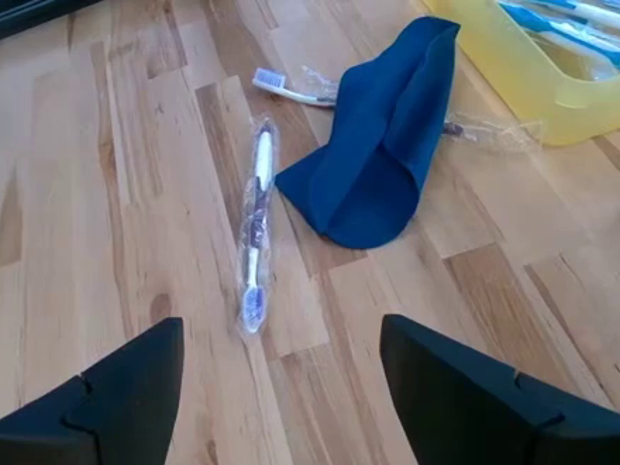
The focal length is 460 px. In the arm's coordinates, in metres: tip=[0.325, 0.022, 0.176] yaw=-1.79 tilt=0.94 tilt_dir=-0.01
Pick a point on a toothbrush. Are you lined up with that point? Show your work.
Toothbrush: at (255, 293)
Where the gripper would land, going straight down: (354, 450)
Offset right in the image ≈ -0.053 m
Offset up in the image ≈ 0.100 m
Image right, in the arm's axes = (cos(yaw), sin(yaw)) = (cos(-1.79), sin(-1.79)) = (-0.217, -0.976)
Image up, in the arm's axes = (-sin(yaw), cos(yaw)) = (0.976, -0.217)
Move = offset right × image right + offset up × image up = -0.053 × (-0.217, -0.976) + 0.100 × (0.976, -0.217) = (0.109, 0.030) m
Goal = tip + move = (0.325, 0.022) + (0.109, 0.030) = (0.434, 0.052) m
Distance to move = √(0.109² + 0.030²) = 0.113 m
Lined up (within 0.02 m)? 0.113 ≥ 0.02, so no
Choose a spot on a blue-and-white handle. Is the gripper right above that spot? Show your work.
Blue-and-white handle: at (615, 23)
Where the gripper would land, going straight down: (354, 450)
Offset right in the image ≈ 0.225 m
Offset up in the image ≈ 0.279 m
Image right, in the arm's axes = (cos(yaw), sin(yaw)) = (cos(-1.79), sin(-1.79)) = (-0.217, -0.976)
Image up, in the arm's axes = (-sin(yaw), cos(yaw)) = (0.976, -0.217)
Move = offset right × image right + offset up × image up = 0.225 × (-0.217, -0.976) + 0.279 × (0.976, -0.217) = (0.223, -0.280) m
Goal = tip + move = (0.325, 0.022) + (0.223, -0.280) = (0.548, -0.258) m
Distance to move = √(0.223² + (-0.280)²) = 0.358 m
Lined up (within 0.02 m)? 0.358 ≥ 0.02, so no
